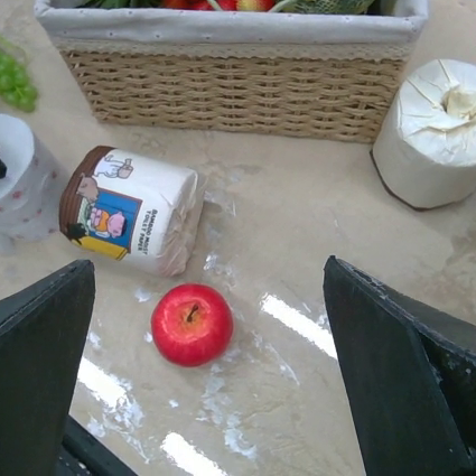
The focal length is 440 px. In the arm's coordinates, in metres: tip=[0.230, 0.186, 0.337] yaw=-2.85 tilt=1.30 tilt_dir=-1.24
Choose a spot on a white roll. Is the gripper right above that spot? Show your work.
White roll: pixel (453, 123)
Going straight down, the gripper lands at: (249, 362)
Gap right in the image ≈ 0.189 m
Gap up in the image ≈ 0.184 m
Image right, in the arm's axes = (cos(yaw), sin(yaw)) = (cos(-2.85), sin(-2.85)) = (-0.958, -0.287)
Image up, in the arm's axes = (-sin(yaw), cos(yaw)) = (0.287, -0.958)
Move = gap right × image right + gap up × image up = 0.189 × (-0.958, -0.287) + 0.184 × (0.287, -0.958) = (-0.128, -0.231) m
Target = tip + move = (0.230, 0.186) + (-0.128, -0.231) = (0.102, -0.045) m
Length of the move = √((-0.128)² + (-0.231)²) = 0.264 m
Lined up (within 0.02 m)? 0.264 ≥ 0.02, so no
